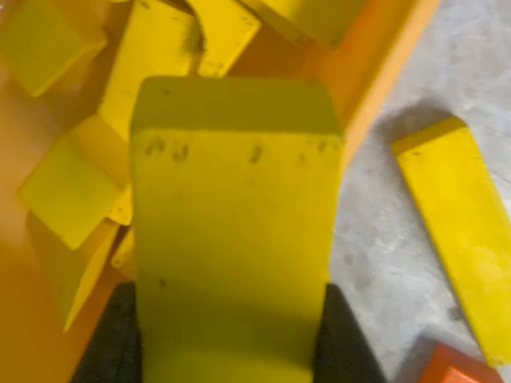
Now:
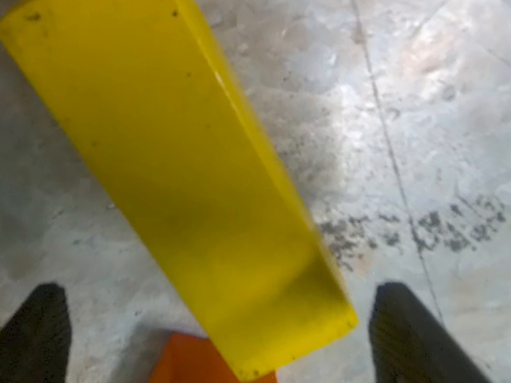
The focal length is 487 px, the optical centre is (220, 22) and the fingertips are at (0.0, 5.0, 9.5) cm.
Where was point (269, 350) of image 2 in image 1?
[510, 350]
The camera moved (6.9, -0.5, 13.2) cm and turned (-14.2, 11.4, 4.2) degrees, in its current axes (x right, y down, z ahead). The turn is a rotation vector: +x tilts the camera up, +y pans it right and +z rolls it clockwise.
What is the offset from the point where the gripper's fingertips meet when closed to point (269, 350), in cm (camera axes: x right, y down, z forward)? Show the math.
Match in image 1: (510, 350)
Lens distortion: small
With the camera's turn undone = (510, 350) rotated by (14.2, -11.4, -4.2) degrees = (382, 164)
Disparity in y = 164 - 350 = -186 px
Pixels from centre = 164 - 22 = 142 px
Depth = (focal length * move down - pixels from centre * move ahead) / disparity = (487 * (-0.5) - 142 * 13.2) / (-186) = (-243.5 - 1874.4) / (-186) = -2117.9 / (-186) = 11.4 cm
Right of the camera ≈ 1.1 cm
Down from the camera ≈ 7.2 cm
From the fingertips = (right, down, depth) - fingertips = (1.1, 7.2, 11.4) - (0.0, 5.0, 9.5) = (1.1, 2.2, 1.9) cm
Between the fingers? no
